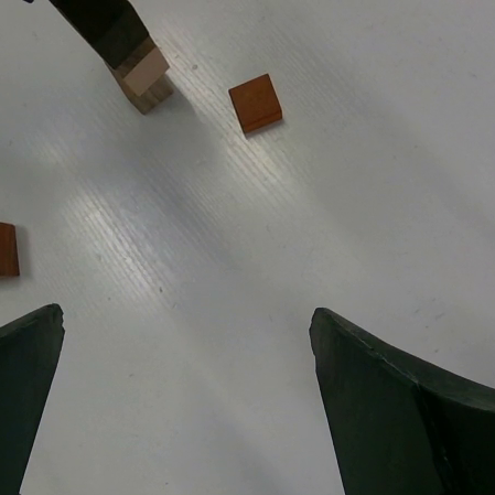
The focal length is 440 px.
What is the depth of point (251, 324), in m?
0.309
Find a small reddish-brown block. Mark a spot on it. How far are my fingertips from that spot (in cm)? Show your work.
Where the fingertips would meet: pixel (185, 316), depth ≈ 14.9 cm
Small reddish-brown block: pixel (256, 104), depth ≈ 29.8 cm
Ahead = object depth - fingertip depth = 29.8 - 14.9 = 14.9 cm
Right of the fingertips ≈ 4.4 cm
Down from the fingertips ≈ -12.7 cm
Distance = sqrt(ahead^2 + right^2 + down^2) = sqrt(14.9^2 + 4.4^2 + (-12.7)^2) = 20.1 cm
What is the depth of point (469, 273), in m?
0.279
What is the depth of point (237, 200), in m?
0.313
